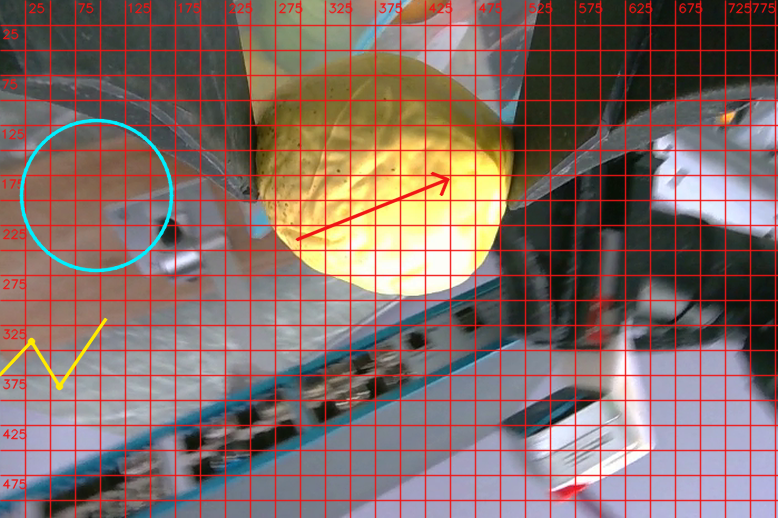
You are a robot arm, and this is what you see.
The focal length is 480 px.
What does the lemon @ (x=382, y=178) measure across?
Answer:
Approximately 7.0cm.
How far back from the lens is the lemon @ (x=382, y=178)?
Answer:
Approximately 11.4cm.
